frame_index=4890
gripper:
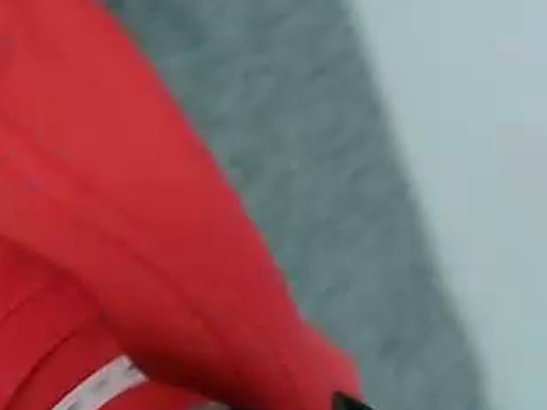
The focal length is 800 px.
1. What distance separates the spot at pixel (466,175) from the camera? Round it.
Roughly 39 cm
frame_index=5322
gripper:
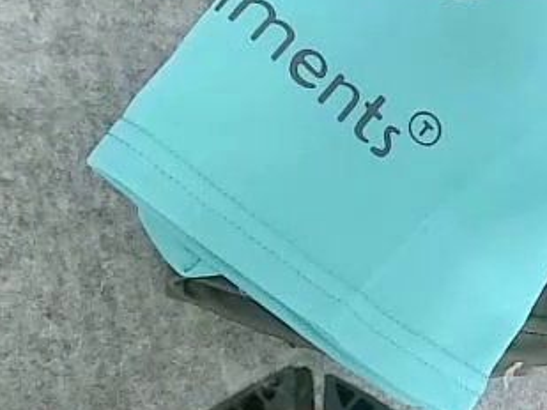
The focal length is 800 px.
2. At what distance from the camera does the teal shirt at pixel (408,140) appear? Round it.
Roughly 26 cm
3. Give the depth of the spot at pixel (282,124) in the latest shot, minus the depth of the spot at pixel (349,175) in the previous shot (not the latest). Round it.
-11 cm
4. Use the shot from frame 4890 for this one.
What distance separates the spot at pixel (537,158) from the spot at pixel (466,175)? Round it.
Roughly 4 cm
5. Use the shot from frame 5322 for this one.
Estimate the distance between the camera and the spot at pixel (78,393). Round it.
Roughly 28 cm
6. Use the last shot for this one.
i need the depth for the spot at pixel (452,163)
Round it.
Roughly 26 cm
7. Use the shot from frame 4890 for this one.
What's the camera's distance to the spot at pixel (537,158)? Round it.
Roughly 36 cm
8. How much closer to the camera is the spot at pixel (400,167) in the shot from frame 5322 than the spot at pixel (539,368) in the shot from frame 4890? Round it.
14 cm
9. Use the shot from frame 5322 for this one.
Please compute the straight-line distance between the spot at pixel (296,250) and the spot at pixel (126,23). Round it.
Roughly 10 cm
